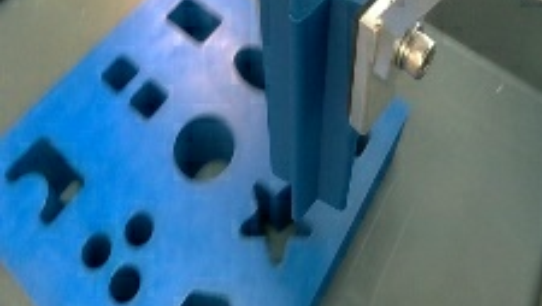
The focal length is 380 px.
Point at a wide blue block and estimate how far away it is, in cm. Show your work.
Position in the image: (140, 201)
Endpoints: (34, 109), (313, 303)
Apparent size = √((313 - 34)² + (303 - 109)²) = 340 px
True size ≈ 23.0 cm
Depth = focal length · true size / apparent size = 380 · 23.0 / 340 = 25.7 cm
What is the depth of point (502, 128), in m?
0.342
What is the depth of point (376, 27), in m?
0.104
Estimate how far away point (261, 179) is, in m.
0.258
